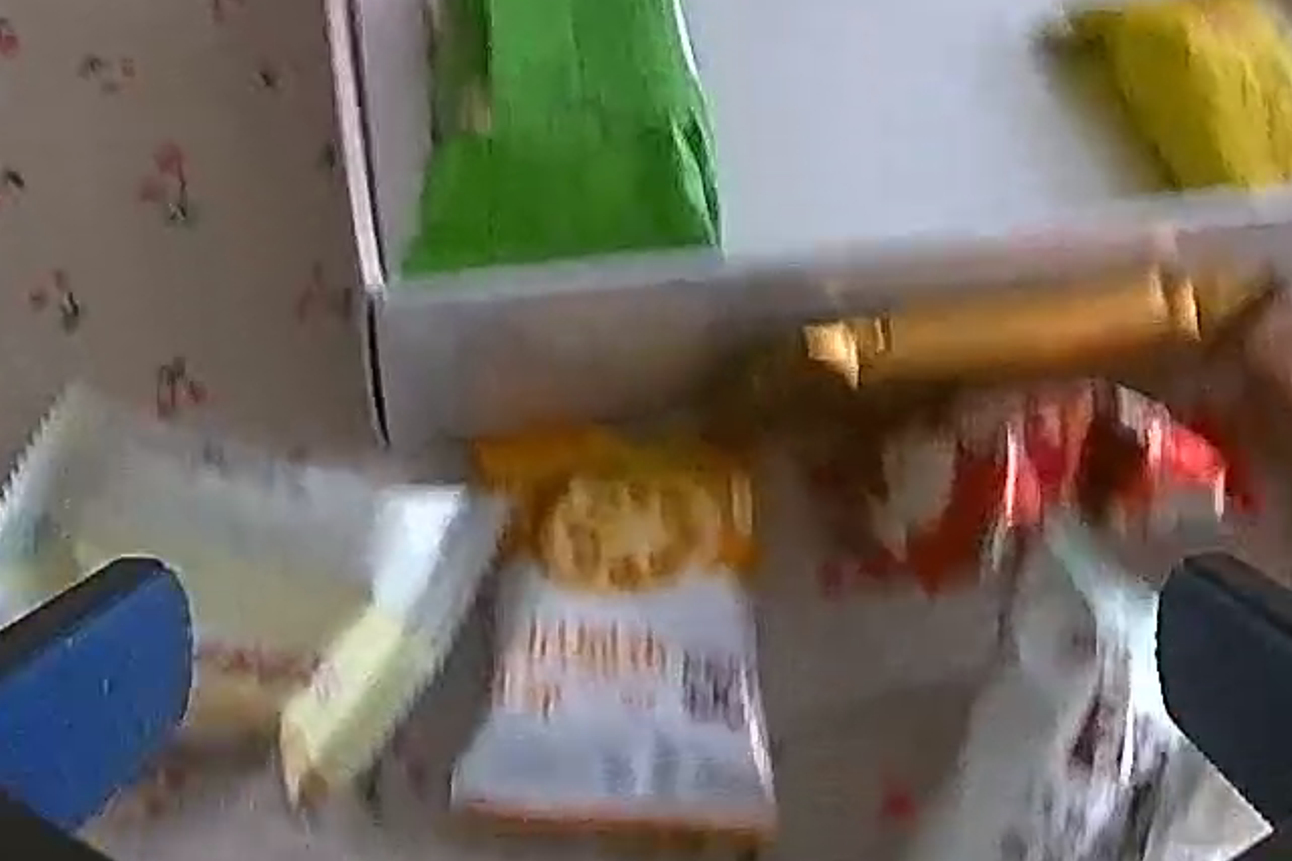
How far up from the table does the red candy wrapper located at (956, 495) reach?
roughly 38 millimetres
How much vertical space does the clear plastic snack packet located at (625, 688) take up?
roughly 15 millimetres
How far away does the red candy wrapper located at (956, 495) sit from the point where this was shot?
roughly 233 millimetres
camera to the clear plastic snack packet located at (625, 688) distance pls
roughly 225 millimetres
